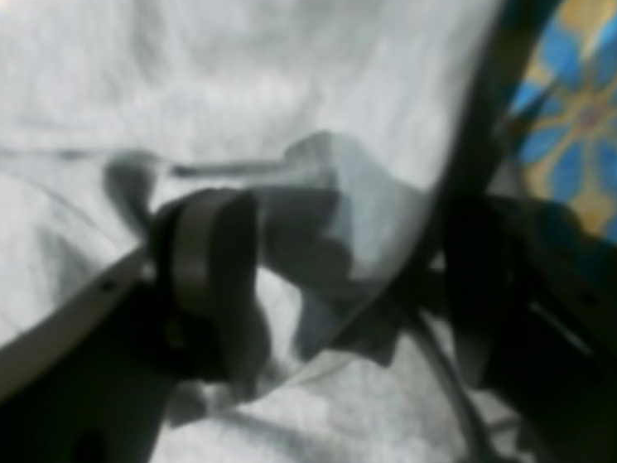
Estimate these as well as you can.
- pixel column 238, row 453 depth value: 12.4 centimetres
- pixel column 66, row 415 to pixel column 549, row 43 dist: 12.2 centimetres
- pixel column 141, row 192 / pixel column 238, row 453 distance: 8.0 centimetres
